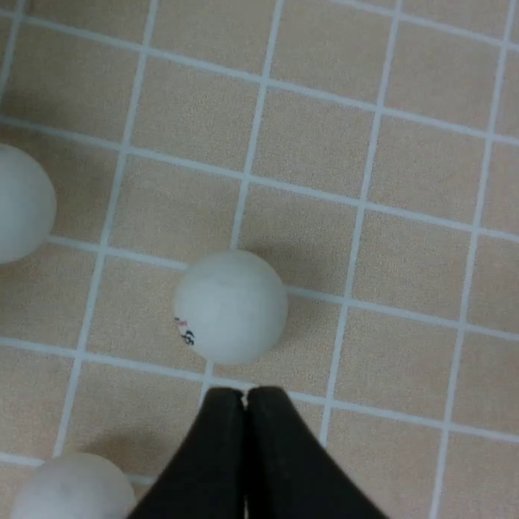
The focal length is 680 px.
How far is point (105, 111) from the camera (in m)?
0.254
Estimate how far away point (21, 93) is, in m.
0.250
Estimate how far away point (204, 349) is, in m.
0.225
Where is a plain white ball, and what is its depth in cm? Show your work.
Pixel: (77, 487)
Endpoints: (24, 486), (131, 486)
Size in pixels = 131 - 24 = 107 px
Real size ≈ 3.4 cm
Depth = focal length × real size / size in pixels = 680 × 3.4 / 107 = 21.6 cm
